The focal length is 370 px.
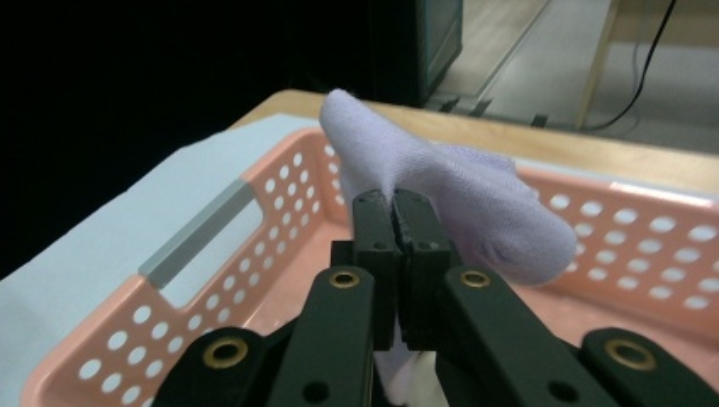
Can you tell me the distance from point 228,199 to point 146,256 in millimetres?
161

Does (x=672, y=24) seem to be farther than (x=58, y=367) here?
Yes

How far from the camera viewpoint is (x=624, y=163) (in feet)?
1.063

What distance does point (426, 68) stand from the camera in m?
1.473

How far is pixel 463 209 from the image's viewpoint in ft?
0.397

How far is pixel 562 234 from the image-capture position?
0.114 meters

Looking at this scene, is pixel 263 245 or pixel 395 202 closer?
pixel 395 202

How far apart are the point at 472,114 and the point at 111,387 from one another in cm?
155.5

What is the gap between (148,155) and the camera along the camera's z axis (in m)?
1.034

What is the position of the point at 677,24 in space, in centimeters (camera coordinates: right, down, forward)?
(89.1, -50.1, 102.1)

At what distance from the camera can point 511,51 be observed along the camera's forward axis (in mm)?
1876

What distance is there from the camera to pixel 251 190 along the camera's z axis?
231 millimetres

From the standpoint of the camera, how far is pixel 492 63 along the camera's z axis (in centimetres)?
182.4

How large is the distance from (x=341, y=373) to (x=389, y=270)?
0.032 m

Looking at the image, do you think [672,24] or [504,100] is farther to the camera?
[504,100]

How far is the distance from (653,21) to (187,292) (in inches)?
53.84

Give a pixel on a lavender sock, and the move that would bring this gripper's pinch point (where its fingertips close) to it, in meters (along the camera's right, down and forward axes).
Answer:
(441,190), offset (0.018, -0.013, 0.008)

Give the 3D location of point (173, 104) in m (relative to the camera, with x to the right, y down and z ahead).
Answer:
(-0.534, -0.290, 1.062)
